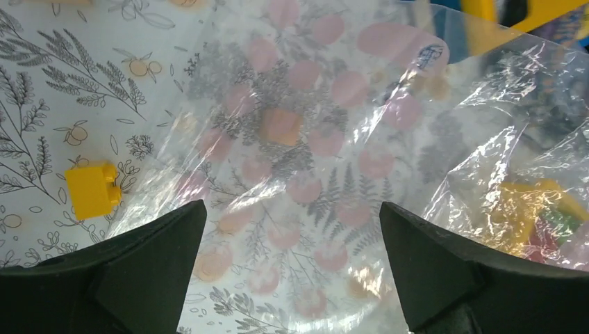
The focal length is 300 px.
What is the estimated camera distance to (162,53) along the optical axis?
21.6cm

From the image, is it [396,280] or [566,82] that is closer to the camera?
[396,280]

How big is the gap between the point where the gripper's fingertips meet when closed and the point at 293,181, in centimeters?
13.0

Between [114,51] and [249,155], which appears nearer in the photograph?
[114,51]

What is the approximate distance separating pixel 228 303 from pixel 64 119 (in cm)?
19.5

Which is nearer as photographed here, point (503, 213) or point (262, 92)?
point (262, 92)

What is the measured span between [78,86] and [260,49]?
133 millimetres

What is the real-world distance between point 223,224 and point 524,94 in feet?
1.268

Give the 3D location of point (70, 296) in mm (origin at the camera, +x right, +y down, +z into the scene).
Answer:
(-47, 26, 61)

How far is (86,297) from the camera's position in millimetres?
66

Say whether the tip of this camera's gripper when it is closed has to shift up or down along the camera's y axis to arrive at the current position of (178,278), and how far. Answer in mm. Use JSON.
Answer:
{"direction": "down", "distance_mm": 24}

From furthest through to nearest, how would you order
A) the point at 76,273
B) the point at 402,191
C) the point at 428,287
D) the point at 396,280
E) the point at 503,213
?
1. the point at 503,213
2. the point at 402,191
3. the point at 396,280
4. the point at 428,287
5. the point at 76,273

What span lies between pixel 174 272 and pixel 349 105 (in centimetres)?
22.9

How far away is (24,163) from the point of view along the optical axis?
192 millimetres

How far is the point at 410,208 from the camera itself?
352mm

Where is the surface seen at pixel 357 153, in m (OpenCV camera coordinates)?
(0.063, -0.017, 0.306)

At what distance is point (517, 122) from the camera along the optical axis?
0.419m

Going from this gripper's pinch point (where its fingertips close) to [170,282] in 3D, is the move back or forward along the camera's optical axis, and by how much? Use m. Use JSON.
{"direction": "back", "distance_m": 0.040}

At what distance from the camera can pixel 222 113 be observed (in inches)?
9.50

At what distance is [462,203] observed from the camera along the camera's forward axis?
394 millimetres

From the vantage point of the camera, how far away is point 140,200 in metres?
0.225

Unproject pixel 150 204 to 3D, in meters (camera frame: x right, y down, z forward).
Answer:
(-0.112, 0.026, 0.228)

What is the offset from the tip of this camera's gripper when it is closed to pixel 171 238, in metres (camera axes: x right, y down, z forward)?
(-0.043, 0.006, -0.041)

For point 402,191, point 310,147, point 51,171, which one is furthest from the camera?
point 402,191

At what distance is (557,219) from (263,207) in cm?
38.6

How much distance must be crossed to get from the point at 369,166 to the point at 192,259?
0.742 ft

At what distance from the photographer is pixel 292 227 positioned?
0.286m
